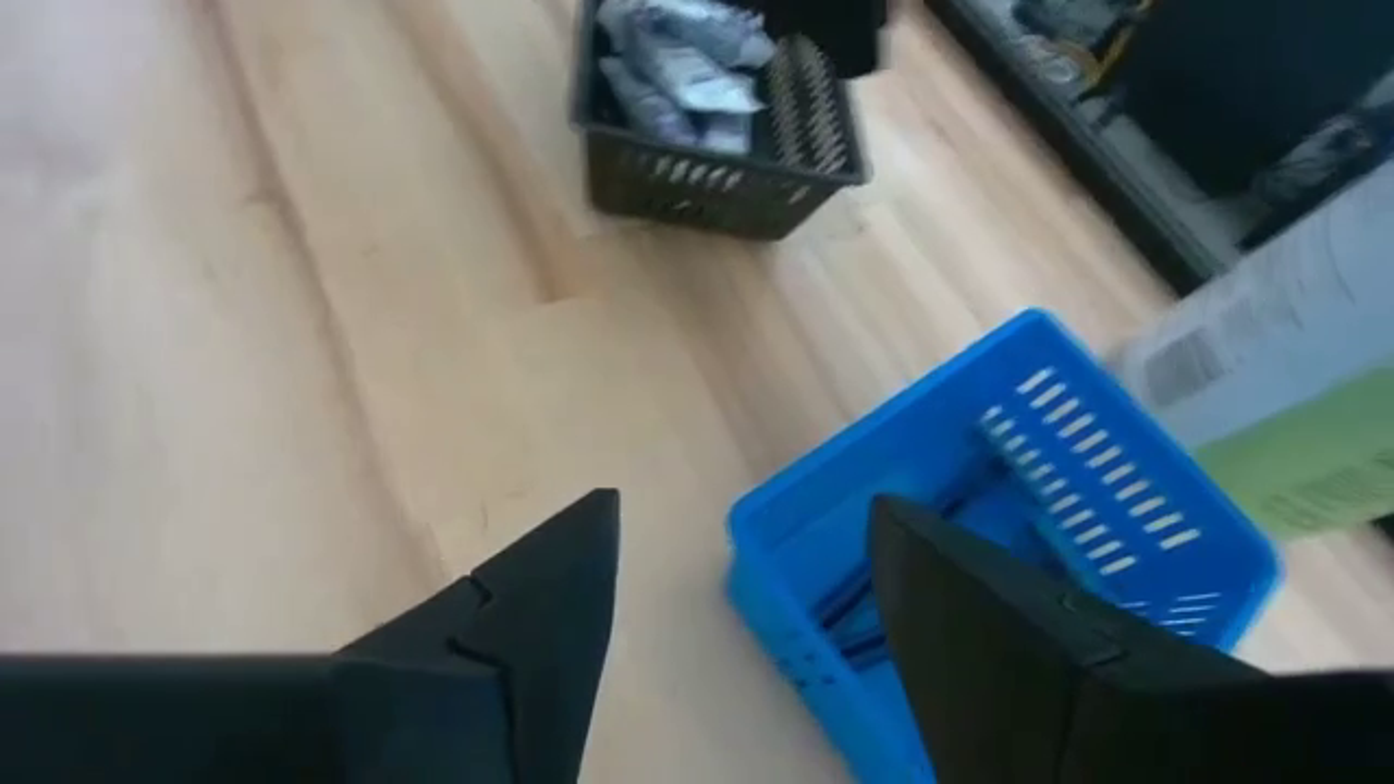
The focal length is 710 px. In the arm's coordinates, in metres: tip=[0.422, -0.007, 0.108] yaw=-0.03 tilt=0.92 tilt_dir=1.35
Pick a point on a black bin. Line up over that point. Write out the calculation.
Black bin: pixel (752, 194)
Where the gripper would land: (631, 658)
Offset right in the picture: about 0.034 m
Offset up in the picture: about 0.165 m
Picture right, in the arm's axes = (cos(yaw), sin(yaw)) = (cos(-0.03), sin(-0.03)) = (1.000, -0.030)
Picture up, in the arm's axes = (-sin(yaw), cos(yaw)) = (0.030, 1.000)
Move = offset right * picture right + offset up * picture up = 0.034 * (1.000, -0.030) + 0.165 * (0.030, 1.000) = (0.039, 0.164) m
New position = tip + move = (0.422, -0.007) + (0.039, 0.164) = (0.461, 0.157) m
Length of the move = sqrt(0.039^2 + 0.164^2) = 0.169 m
Lined up to begin with (within 0.02 m)? 0.169 >= 0.02, so no
